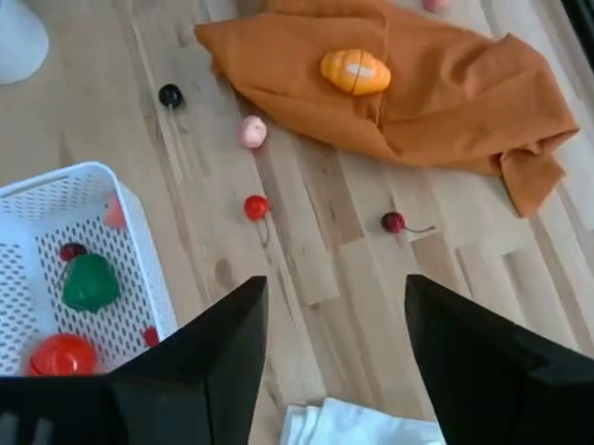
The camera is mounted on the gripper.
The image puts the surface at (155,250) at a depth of 43cm.
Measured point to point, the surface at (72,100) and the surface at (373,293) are 40cm apart.
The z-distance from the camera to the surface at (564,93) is 46cm.
